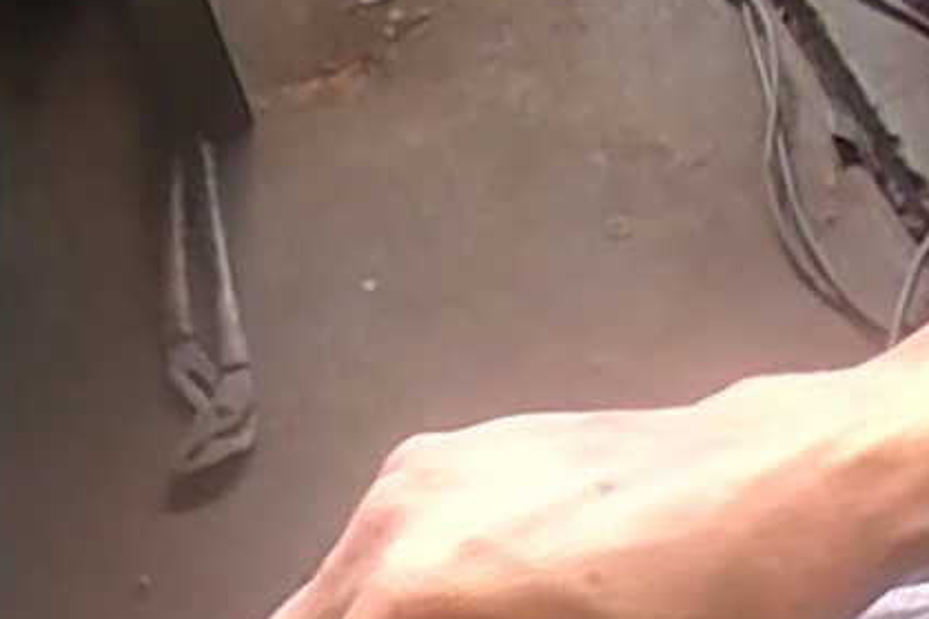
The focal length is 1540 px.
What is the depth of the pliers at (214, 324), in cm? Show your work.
Opposite edges: (193, 141), (217, 474)
True size across the line of sight ≈ 20.0 cm
Size in pixels = √((217 - 193)² + (474 - 141)²) = 334 px
Depth = focal length · true size / size in pixels = 1540 · 20.0 / 334 = 92.2 cm
